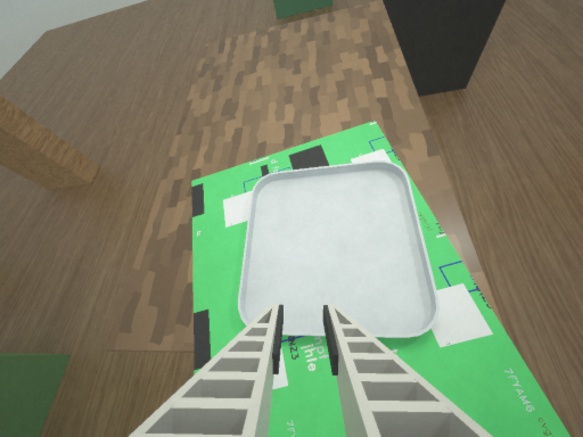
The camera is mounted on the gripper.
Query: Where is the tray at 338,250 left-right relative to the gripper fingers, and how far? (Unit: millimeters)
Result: Taken left-right from the claw, the tray at 338,250 is located 59 millimeters right.
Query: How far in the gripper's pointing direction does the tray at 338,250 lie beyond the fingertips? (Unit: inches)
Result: Measured along the approach axis, the fingertips are short of the tray at 338,250 by 9.1 inches.
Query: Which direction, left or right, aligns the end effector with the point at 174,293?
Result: The point at 174,293 is positioned to the gripper's left.
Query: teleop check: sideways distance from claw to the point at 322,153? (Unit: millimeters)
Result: Measured left/right from the fingertips, the point at 322,153 sits 45 millimeters right.
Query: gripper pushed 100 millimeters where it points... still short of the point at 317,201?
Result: Yes
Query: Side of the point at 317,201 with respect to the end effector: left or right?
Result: The lateral correction needed for the point at 317,201 is to the right.
